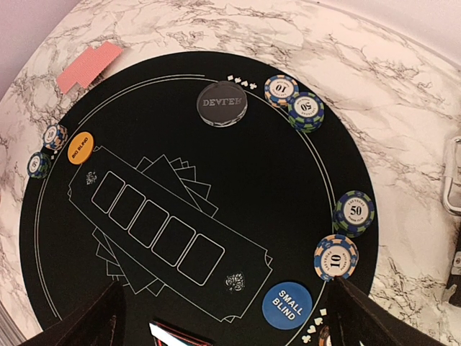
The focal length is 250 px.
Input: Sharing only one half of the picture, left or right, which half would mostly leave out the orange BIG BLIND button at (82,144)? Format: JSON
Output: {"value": "right"}
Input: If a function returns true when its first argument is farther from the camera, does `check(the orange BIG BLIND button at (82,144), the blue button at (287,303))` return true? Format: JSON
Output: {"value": "yes"}
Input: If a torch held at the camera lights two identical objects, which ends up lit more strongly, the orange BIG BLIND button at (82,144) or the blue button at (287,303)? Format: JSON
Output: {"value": "the blue button"}
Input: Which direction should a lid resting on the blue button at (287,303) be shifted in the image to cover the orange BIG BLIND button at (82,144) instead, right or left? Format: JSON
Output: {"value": "left"}
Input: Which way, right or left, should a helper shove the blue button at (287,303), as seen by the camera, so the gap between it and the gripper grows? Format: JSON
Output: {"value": "right"}
